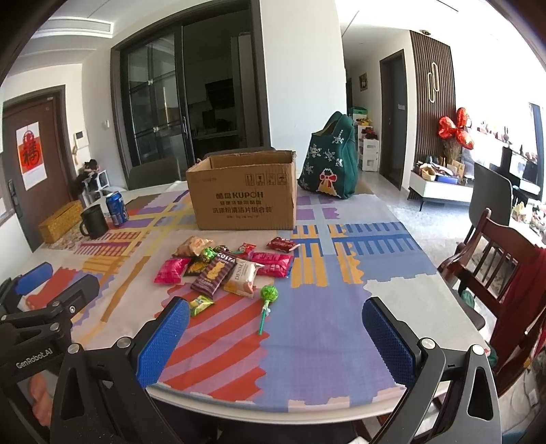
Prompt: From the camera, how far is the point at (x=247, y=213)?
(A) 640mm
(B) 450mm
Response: (B)

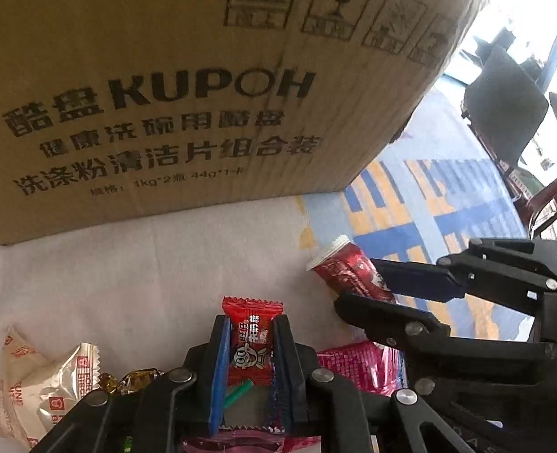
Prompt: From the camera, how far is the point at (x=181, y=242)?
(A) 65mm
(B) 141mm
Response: (B)

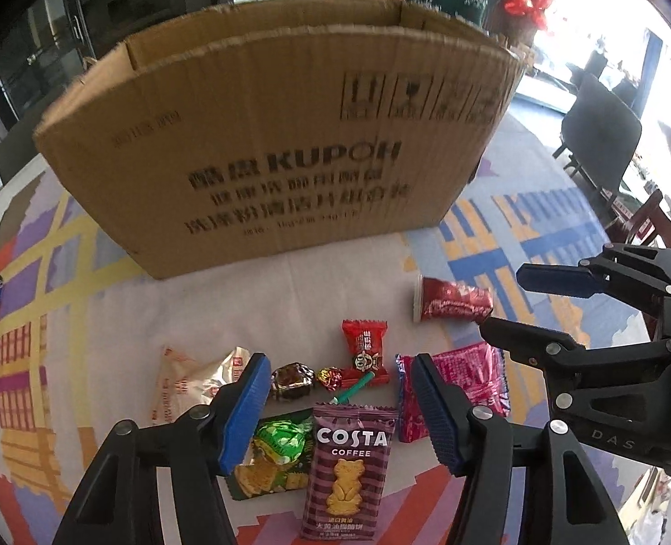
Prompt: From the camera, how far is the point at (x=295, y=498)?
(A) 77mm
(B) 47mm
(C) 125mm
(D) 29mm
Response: (C)

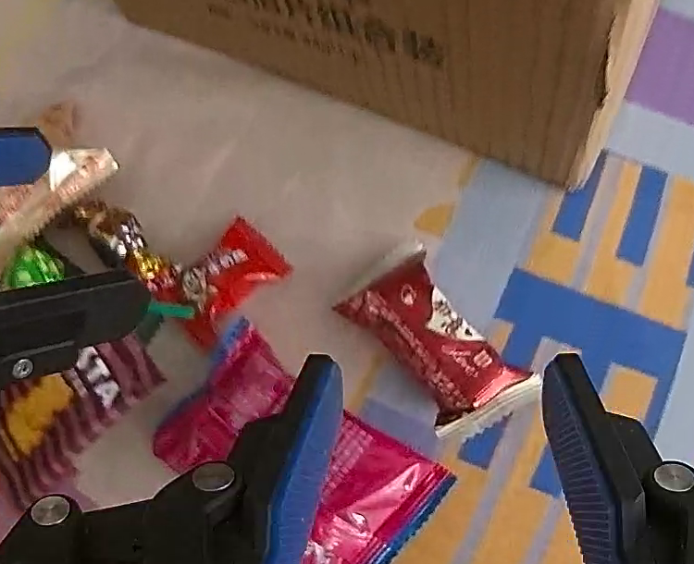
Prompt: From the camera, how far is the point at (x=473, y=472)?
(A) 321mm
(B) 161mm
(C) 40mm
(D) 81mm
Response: (B)

